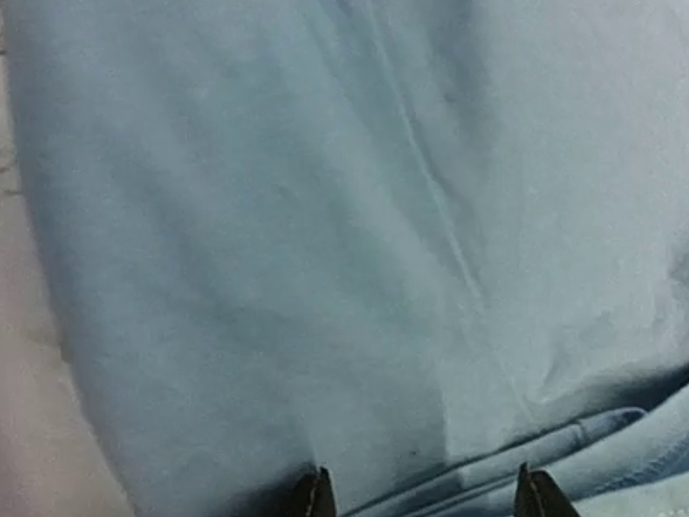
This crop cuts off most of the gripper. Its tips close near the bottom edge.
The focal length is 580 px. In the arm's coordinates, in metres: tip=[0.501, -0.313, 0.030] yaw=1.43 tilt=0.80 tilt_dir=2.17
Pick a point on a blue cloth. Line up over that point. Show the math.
Blue cloth: pixel (387, 76)
Spot straight below the gripper: (389, 480)
Error right in the image ≈ -0.002 m
Error up in the image ≈ 0.076 m
Image right, in the arm's axes = (cos(yaw), sin(yaw)) = (cos(1.43), sin(1.43)) = (0.140, 0.990)
Image up, in the arm's axes = (-sin(yaw), cos(yaw)) = (-0.990, 0.140)
Move = error right × image right + error up × image up = -0.002 × (0.140, 0.990) + 0.076 × (-0.990, 0.140) = (-0.076, 0.009) m
Goal = tip + move = (0.501, -0.313) + (-0.076, 0.009) = (0.425, -0.304) m
Distance to move = √((-0.076)² + 0.009²) = 0.077 m
Lined up before the move (within 0.02 m)? 0.077 ≥ 0.02, so no
